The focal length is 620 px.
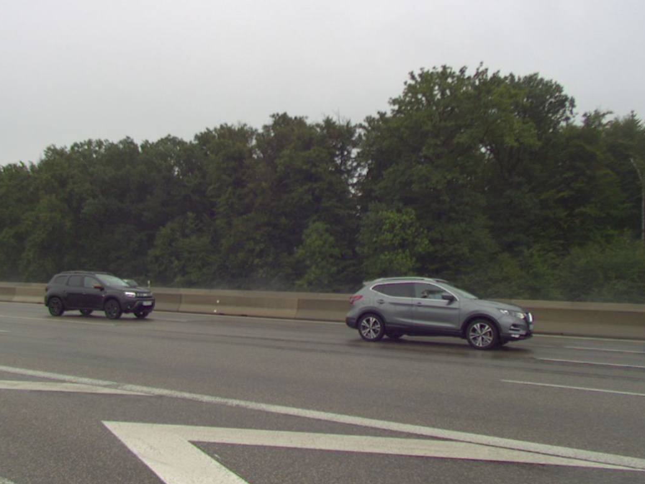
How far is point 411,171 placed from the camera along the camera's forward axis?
64.1 metres

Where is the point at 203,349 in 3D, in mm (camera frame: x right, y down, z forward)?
(-2441, 2128, 12422)

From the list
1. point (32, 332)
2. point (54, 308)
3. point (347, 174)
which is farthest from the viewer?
point (347, 174)

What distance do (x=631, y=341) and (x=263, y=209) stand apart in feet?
188

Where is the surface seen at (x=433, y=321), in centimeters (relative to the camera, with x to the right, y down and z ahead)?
(253, 179, 1469)

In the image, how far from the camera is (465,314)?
14.4m

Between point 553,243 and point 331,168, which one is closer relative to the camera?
point 331,168

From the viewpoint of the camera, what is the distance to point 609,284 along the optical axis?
209 ft

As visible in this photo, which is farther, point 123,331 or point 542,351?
point 123,331

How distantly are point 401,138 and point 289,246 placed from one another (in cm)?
1803

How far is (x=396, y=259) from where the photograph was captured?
66.8 m

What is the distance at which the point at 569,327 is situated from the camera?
1994cm

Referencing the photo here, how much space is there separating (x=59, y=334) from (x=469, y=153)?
2194 inches

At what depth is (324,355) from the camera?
11934 millimetres

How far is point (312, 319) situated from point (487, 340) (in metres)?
10.3

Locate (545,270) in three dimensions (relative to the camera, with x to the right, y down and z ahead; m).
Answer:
(21.14, 2.65, 61.87)

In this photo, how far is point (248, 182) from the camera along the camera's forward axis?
79.5 m

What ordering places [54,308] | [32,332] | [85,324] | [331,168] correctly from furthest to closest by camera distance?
[331,168]
[54,308]
[85,324]
[32,332]

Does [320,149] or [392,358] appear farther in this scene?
[320,149]

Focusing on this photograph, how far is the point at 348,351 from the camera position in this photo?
1306cm

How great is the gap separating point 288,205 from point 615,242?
37.3 m

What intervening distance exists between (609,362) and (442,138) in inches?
2586

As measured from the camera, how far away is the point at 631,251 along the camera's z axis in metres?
72.1
